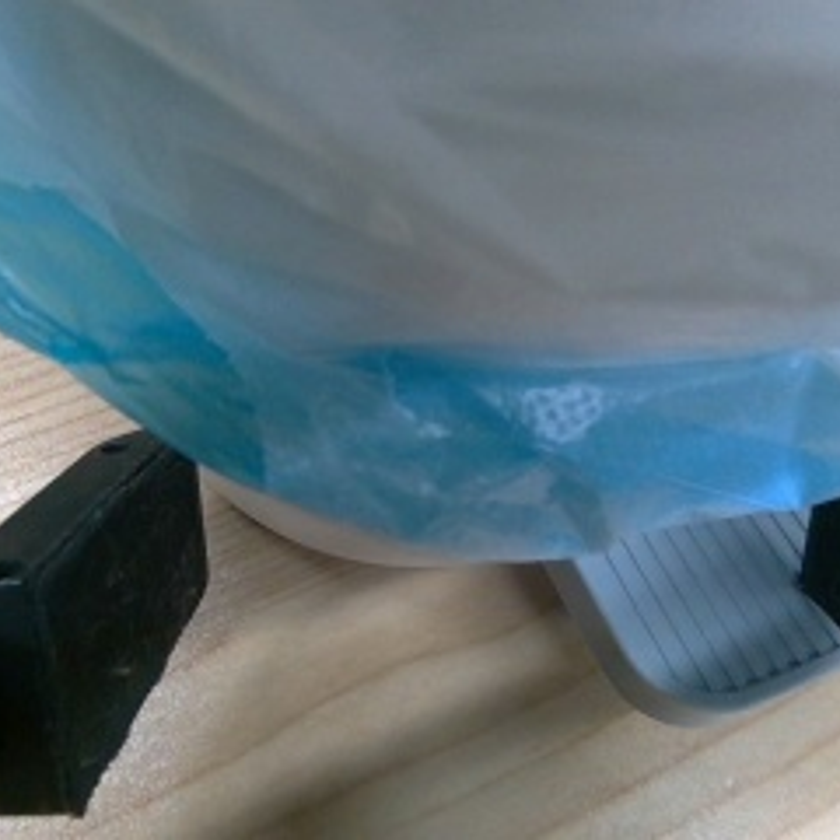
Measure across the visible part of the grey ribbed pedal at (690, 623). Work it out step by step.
Actual size ≈ 2.7 cm
Edge pixels: (596, 654), (799, 588)
Apparent size = sqrt((799 - 596)^2 + (654 - 588)^2) = 213 px
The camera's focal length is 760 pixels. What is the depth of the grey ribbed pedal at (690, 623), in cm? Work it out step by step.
Distance from the camera = focal length * actual size / apparent size = 760 * 2.7 / 213 = 9.6 cm
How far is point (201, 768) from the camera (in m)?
0.108
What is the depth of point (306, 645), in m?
0.118
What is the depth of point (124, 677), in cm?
7.4
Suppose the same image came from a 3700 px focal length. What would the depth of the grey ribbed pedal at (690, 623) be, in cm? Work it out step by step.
Distance from the camera = focal length * actual size / apparent size = 3700 * 2.7 / 213 = 46.9 cm
